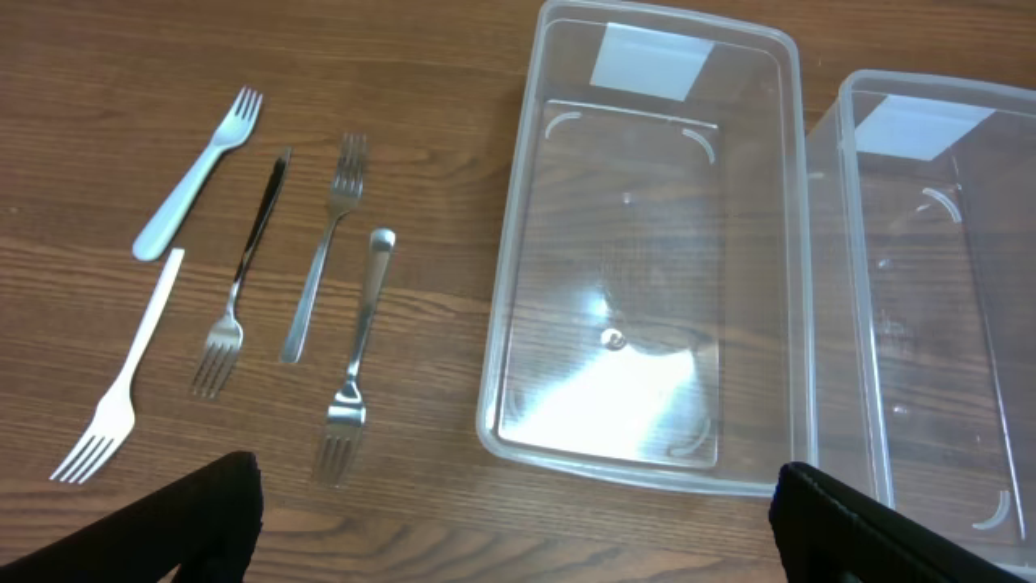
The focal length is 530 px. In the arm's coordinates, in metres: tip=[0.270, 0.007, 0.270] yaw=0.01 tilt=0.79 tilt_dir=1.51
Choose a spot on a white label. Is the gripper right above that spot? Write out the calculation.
White label: pixel (649, 59)
Going straight down, the gripper lands at: (485, 476)
Offset right in the image ≈ 0.115 m
Offset up in the image ≈ 0.304 m
Image right, in the arm's axes = (cos(yaw), sin(yaw)) = (cos(0.01), sin(0.01)) = (1.000, 0.010)
Image up, in the arm's axes = (-sin(yaw), cos(yaw)) = (-0.010, 1.000)
Move = offset right × image right + offset up × image up = 0.115 × (1.000, 0.010) + 0.304 × (-0.010, 1.000) = (0.112, 0.305) m
Target = tip + move = (0.270, 0.007) + (0.112, 0.305) = (0.382, 0.312) m
Length of the move = √(0.112² + 0.305²) = 0.325 m
Lined up (within 0.02 m)? 0.325 ≥ 0.02, so no
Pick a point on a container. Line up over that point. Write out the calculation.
Container: pixel (649, 389)
Going straight down, the gripper lands at: (485, 476)
Offset right in the image ≈ 0.118 m
Offset up in the image ≈ 0.061 m
Image right, in the arm's axes = (cos(yaw), sin(yaw)) = (cos(0.01), sin(0.01)) = (1.000, 0.010)
Image up, in the arm's axes = (-sin(yaw), cos(yaw)) = (-0.010, 1.000)
Move = offset right × image right + offset up × image up = 0.118 × (1.000, 0.010) + 0.061 × (-0.010, 1.000) = (0.117, 0.062) m
Target = tip + move = (0.270, 0.007) + (0.117, 0.062) = (0.387, 0.069) m
Length of the move = √(0.117² + 0.062²) = 0.132 m
Lined up already (within 0.02 m)? 0.132 ≥ 0.02, so no
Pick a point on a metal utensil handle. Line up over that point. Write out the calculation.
Metal utensil handle: pixel (382, 237)
Going straight down, the gripper lands at: (485, 476)
Offset right in the image ≈ -0.085 m
Offset up in the image ≈ 0.173 m
Image right, in the arm's axes = (cos(yaw), sin(yaw)) = (cos(0.01), sin(0.01)) = (1.000, 0.010)
Image up, in the arm's axes = (-sin(yaw), cos(yaw)) = (-0.010, 1.000)
Move = offset right × image right + offset up × image up = -0.085 × (1.000, 0.010) + 0.173 × (-0.010, 1.000) = (-0.087, 0.172) m
Target = tip + move = (0.270, 0.007) + (-0.087, 0.172) = (0.183, 0.179) m
Length of the move = √((-0.087)² + 0.172²) = 0.193 m
Lined up already (within 0.02 m)? 0.193 ≥ 0.02, so no
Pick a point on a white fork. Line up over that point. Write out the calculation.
White fork: pixel (232, 135)
Going straight down, the gripper lands at: (485, 476)
Offset right in the image ≈ -0.213 m
Offset up in the image ≈ 0.256 m
Image right, in the arm's axes = (cos(yaw), sin(yaw)) = (cos(0.01), sin(0.01)) = (1.000, 0.010)
Image up, in the arm's axes = (-sin(yaw), cos(yaw)) = (-0.010, 1.000)
Move = offset right × image right + offset up × image up = -0.213 × (1.000, 0.010) + 0.256 × (-0.010, 1.000) = (-0.216, 0.254) m
Target = tip + move = (0.270, 0.007) + (-0.216, 0.254) = (0.054, 0.261) m
Length of the move = √((-0.216)² + 0.254²) = 0.333 m
Lined up already (within 0.02 m)? 0.333 ≥ 0.02, so no
